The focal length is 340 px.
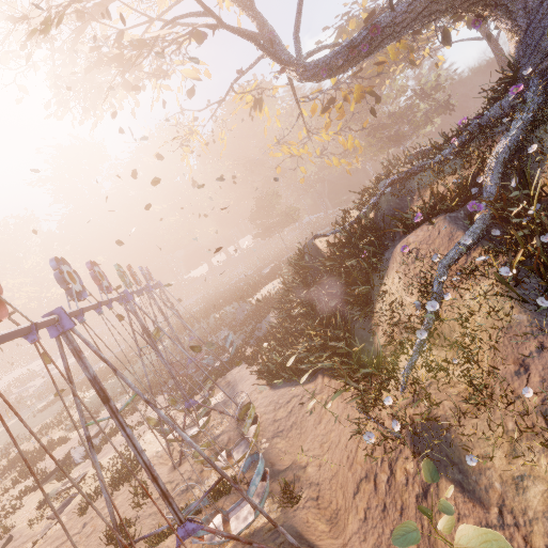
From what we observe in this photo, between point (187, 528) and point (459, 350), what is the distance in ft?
21.4

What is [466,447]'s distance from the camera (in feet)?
20.6

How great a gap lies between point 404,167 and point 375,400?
10.9 metres

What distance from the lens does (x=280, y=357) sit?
1521cm

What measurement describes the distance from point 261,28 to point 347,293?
14.4 meters

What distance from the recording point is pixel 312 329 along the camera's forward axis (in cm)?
1312

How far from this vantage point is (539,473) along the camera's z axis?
5501 mm

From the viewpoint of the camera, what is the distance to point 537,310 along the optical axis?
21.5 ft

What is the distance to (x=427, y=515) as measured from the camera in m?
4.33

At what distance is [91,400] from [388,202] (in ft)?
86.9

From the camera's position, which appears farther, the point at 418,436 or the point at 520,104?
the point at 520,104

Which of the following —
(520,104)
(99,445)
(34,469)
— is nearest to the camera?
(520,104)

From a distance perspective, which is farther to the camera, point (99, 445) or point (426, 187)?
point (99, 445)

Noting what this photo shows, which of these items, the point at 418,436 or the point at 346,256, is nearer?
the point at 418,436

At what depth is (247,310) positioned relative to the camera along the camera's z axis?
2800 centimetres

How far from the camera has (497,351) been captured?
681 cm

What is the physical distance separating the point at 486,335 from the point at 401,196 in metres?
7.42

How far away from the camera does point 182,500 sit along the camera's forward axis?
10.9 meters

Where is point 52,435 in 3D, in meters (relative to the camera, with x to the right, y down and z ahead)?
(-16.00, 11.60, 24.55)

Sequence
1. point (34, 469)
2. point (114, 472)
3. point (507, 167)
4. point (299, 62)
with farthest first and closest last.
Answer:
1. point (34, 469)
2. point (299, 62)
3. point (114, 472)
4. point (507, 167)

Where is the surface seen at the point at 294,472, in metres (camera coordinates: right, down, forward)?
(0.52, 5.26, 9.39)

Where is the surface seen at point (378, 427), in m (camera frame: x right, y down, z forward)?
(2.28, 3.36, 7.79)

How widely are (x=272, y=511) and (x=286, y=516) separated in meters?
0.52
